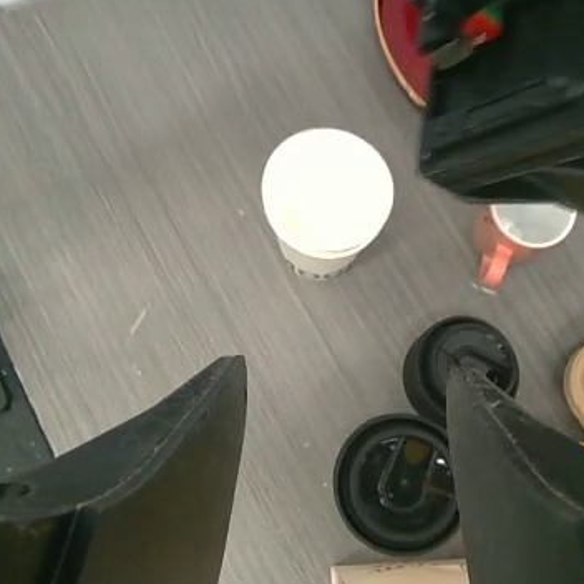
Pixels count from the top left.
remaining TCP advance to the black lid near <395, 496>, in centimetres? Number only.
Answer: 8.3
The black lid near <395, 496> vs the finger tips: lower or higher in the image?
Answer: lower
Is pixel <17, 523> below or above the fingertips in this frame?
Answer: below
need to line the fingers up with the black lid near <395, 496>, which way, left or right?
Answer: right
